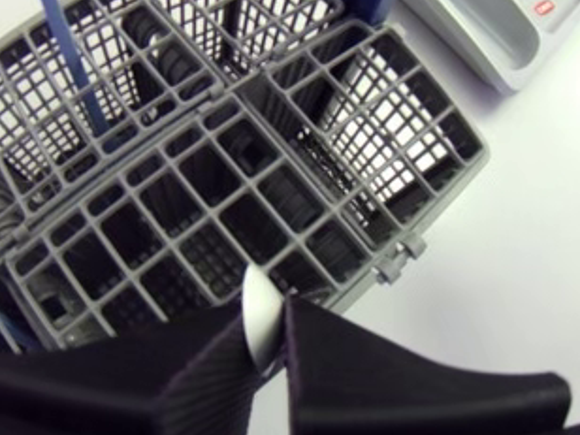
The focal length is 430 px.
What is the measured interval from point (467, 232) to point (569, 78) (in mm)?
215

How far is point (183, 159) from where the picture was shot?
0.124m

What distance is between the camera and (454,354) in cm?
24.6

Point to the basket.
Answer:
(354, 130)

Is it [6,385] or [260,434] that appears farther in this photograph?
[260,434]

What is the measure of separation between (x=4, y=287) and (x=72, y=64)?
0.075 metres

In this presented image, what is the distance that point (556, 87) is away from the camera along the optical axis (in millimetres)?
322

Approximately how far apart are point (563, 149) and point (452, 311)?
180 mm

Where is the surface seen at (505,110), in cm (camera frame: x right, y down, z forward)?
(17.1, -8.4, 30.1)

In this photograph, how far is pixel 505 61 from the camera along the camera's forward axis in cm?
31.3

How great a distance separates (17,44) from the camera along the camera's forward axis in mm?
122

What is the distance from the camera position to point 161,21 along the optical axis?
0.134 metres

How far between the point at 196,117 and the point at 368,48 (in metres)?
0.068

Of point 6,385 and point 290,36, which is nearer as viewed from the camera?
point 6,385

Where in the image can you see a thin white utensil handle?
(258, 289)

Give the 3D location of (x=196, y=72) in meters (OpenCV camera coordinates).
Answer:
(-0.030, -0.047, 0.130)

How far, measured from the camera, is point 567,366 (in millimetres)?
258

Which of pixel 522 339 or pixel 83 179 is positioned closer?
pixel 83 179

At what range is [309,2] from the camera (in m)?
0.141
